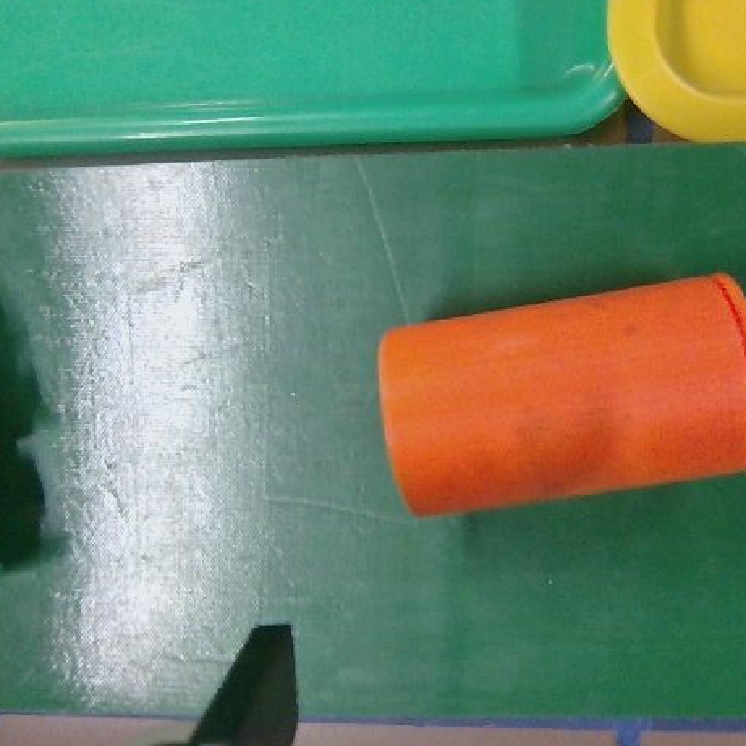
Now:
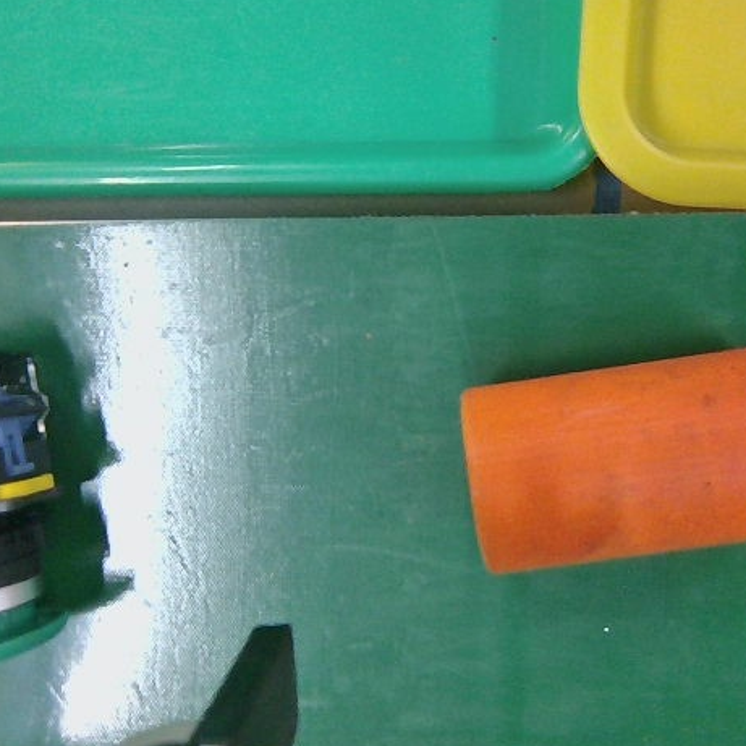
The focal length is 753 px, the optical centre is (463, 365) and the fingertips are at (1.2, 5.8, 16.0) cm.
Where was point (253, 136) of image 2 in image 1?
[273, 90]
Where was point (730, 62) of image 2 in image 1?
out of view
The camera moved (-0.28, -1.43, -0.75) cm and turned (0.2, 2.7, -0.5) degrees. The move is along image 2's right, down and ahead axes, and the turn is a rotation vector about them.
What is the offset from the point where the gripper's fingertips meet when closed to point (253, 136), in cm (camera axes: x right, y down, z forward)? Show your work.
Same point in image 1: (273, 90)
Lens distortion: small
Without the rotation = (273, 90) rotated by (-0.2, -2.7, 0.5) degrees = (237, 88)
Parallax in y = 88 - 136 = -48 px
Pixels from centre = 88 - 365 = -277 px
Depth = (focal length * move down - pixels from centre * move ahead) / parallax = (753 * (-1.43) - (-277) * (-0.75)) / (-48) = (-1076.79 - 207.75) / (-48) = -1284.54 / (-48) = 26.8 cm
Right of the camera = (x - centre x) * depth / focal length = (253 - 463) * 26.8 / 753 = -7.5 cm
Down from the camera = (y - centre y) * depth / focal length = (136 - 365) * 26.8 / 753 = -8.2 cm
From the fingertips = (right, down, depth) - fingertips = (-7.5, -8.2, 26.8) - (1.2, 5.8, 16.0) = (-8.7, -14.0, 10.8) cm
Is that point where the fingertips would close? no
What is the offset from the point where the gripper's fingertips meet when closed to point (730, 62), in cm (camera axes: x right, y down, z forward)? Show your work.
Same point in image 1: out of view, so can't triangulate
Depth ~ 26.0 cm
Right of the camera = (x - centre x) * depth / focal length = (730 - 463) * 26.0 / 753 = 9.2 cm
Down from the camera = (y - centre y) * depth / focal length = (62 - 365) * 26.0 / 753 = -10.5 cm
From the fingertips = (right, down, depth) - fingertips = (9.2, -10.5, 26.0) - (1.2, 5.8, 16.0) = (8.0, -16.3, 10.0) cm
Is that point where the fingertips would close? no
